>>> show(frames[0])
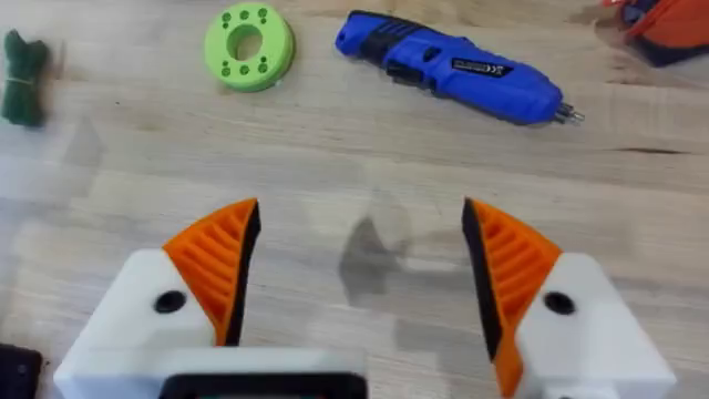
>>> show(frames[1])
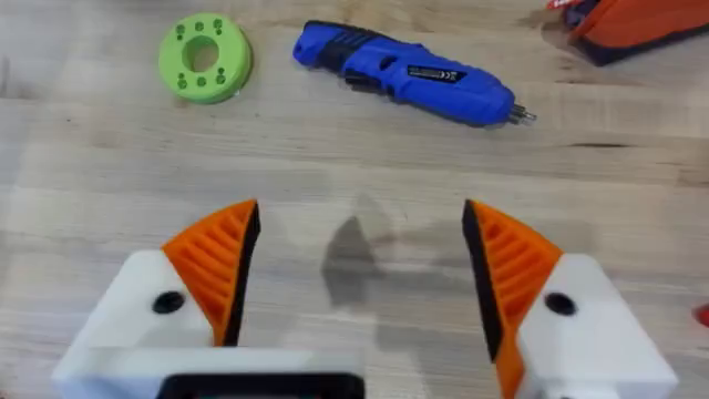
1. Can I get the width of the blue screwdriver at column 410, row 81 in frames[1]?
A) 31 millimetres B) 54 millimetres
B
